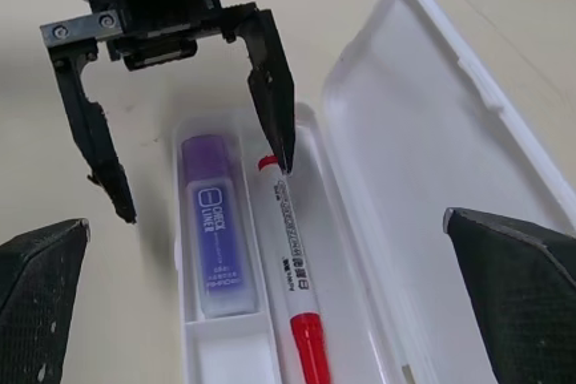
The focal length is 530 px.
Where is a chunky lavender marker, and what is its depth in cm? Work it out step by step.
Position in the image: (226, 287)
Opposite edges: (193, 229), (240, 221)
Size in the image = √((240 - 193)² + (229 - 221)²) = 48 px
Real size ≈ 2.5 cm
Distance = focal length × real size / size in the image = 530 × 2.5 / 48 = 27.6 cm
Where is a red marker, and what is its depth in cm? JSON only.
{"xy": [306, 323], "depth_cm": 23.7}
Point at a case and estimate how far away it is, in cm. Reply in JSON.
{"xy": [421, 137], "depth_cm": 22.9}
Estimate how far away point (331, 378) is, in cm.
22.8
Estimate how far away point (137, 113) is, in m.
0.344
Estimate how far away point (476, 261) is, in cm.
9.2
